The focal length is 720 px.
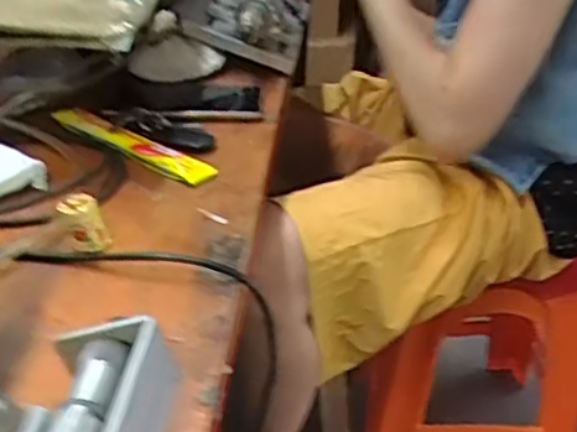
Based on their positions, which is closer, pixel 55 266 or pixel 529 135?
pixel 55 266

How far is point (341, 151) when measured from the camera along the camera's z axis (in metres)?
1.213

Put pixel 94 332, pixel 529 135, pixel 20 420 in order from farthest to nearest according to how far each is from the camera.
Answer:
pixel 529 135
pixel 94 332
pixel 20 420

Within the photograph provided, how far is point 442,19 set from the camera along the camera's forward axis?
0.823 meters

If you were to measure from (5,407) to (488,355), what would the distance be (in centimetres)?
126.2

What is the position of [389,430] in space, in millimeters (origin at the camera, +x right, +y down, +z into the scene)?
(158, 336, 1133)

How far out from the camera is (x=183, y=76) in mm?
830

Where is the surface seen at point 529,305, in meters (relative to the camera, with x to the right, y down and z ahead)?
(0.337, 0.125, 1.019)

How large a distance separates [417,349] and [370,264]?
342mm

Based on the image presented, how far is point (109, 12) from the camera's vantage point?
62.9 centimetres

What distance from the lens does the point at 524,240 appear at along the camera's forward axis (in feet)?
2.790

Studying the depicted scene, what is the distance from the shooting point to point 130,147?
0.673 metres

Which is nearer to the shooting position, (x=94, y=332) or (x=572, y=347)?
(x=94, y=332)

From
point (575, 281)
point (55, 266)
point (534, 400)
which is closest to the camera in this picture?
point (55, 266)

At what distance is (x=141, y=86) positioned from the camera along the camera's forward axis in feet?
2.831

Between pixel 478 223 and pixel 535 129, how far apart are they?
11.8cm

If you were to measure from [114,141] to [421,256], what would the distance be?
0.350 meters

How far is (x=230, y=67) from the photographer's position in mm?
864

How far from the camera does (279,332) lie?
0.766m

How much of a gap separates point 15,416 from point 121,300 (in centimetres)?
21.1

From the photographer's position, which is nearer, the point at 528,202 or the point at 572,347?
the point at 528,202

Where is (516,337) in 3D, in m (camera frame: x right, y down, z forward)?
(0.431, 0.229, 1.374)

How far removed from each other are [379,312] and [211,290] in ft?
1.097
